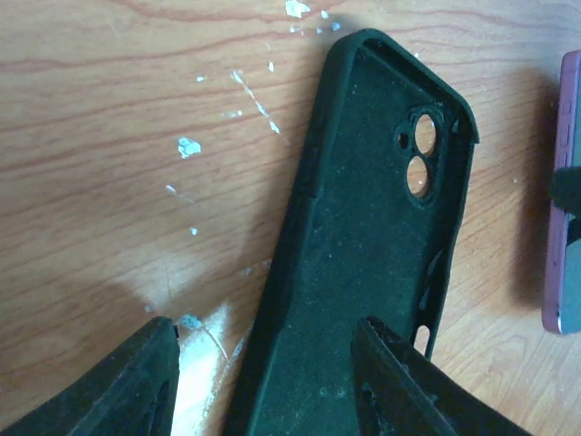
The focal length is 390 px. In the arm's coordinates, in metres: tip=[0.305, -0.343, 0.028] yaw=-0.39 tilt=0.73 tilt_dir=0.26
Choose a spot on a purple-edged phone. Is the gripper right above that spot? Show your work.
Purple-edged phone: pixel (562, 292)
Where the gripper would land: (229, 322)
Gap right in the picture ≈ 0.177 m
Gap up in the picture ≈ -0.014 m, after correcting for the viewing angle (in raw pixels, the point is above the landing spot)
Picture right, in the arm's axes = (cos(yaw), sin(yaw)) = (cos(-0.39), sin(-0.39)) = (0.925, -0.380)
Picture up, in the arm's axes = (-sin(yaw), cos(yaw)) = (0.380, 0.925)
Move = gap right × picture right + gap up × picture up = 0.177 × (0.925, -0.380) + (-0.014) × (0.380, 0.925) = (0.158, -0.080) m
Goal = tip + move = (0.305, -0.343) + (0.158, -0.080) = (0.463, -0.423) m
Distance to move = √(0.158² + (-0.080)²) = 0.177 m
Lined up (within 0.02 m)? 0.177 ≥ 0.02, so no
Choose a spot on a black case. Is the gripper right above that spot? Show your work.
Black case: pixel (365, 247)
Where the gripper would land: (229, 322)
Gap right in the picture ≈ 0.050 m
Gap up in the picture ≈ 0.017 m
Picture right, in the arm's axes = (cos(yaw), sin(yaw)) = (cos(-0.39), sin(-0.39)) = (0.925, -0.380)
Picture up, in the arm's axes = (-sin(yaw), cos(yaw)) = (0.380, 0.925)
Move = gap right × picture right + gap up × picture up = 0.050 × (0.925, -0.380) + 0.017 × (0.380, 0.925) = (0.053, -0.003) m
Goal = tip + move = (0.305, -0.343) + (0.053, -0.003) = (0.358, -0.346) m
Distance to move = √(0.053² + (-0.003)²) = 0.053 m
Lined up (within 0.02 m)? 0.053 ≥ 0.02, so no
